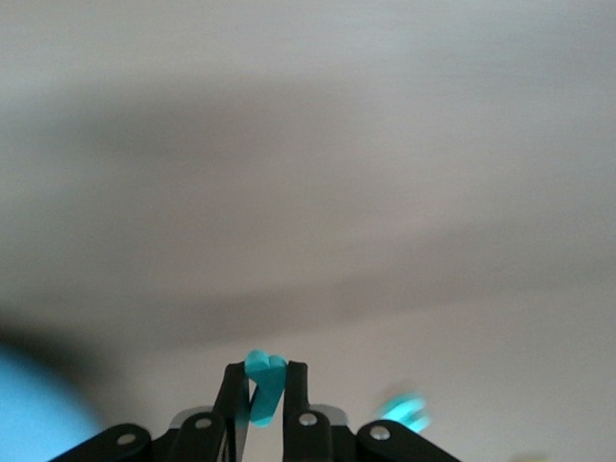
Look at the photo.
Input: Camera-to-spot at (x=554, y=280) range in inches?
Output: Roughly 9.0 in.
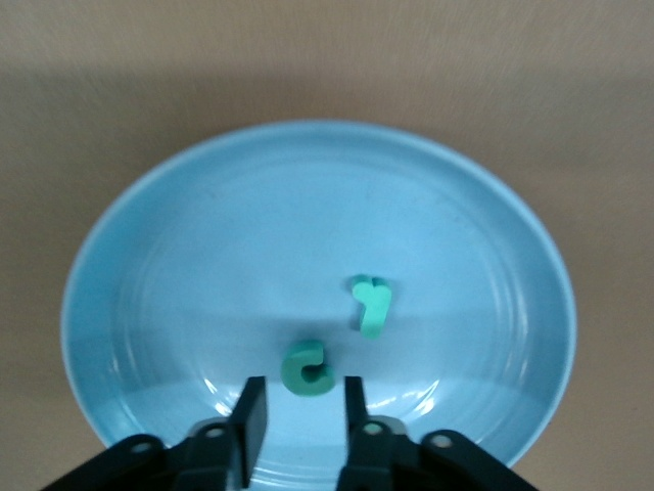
Input: Camera-to-spot at (x=368, y=185) range in inches?
Output: Roughly 5.7 in.
